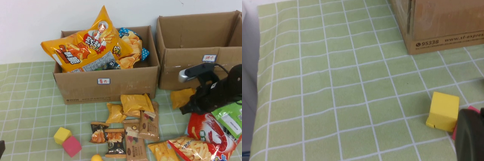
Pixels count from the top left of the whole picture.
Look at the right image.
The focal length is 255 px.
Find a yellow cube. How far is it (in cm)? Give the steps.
Location: (443, 111)
Endpoints: (439, 129), (448, 94)
Span in pixels = √((448 - 439)² + (129 - 94)²) = 36 px
True span ≈ 5.1 cm
Distance from the camera = focal length × true span / span in pixels = 255 × 5.1 / 36 = 36.1 cm
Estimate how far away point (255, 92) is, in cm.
77.5
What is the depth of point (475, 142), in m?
0.083
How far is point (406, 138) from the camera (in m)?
0.365
